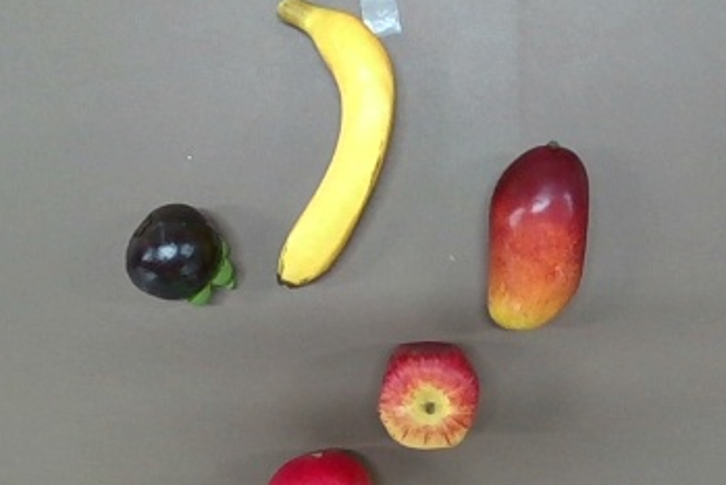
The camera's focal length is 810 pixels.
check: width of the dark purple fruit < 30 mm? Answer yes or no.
No.
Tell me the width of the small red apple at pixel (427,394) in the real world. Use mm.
60 mm.
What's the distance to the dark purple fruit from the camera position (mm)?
507 mm.
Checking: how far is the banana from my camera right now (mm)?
510 mm.
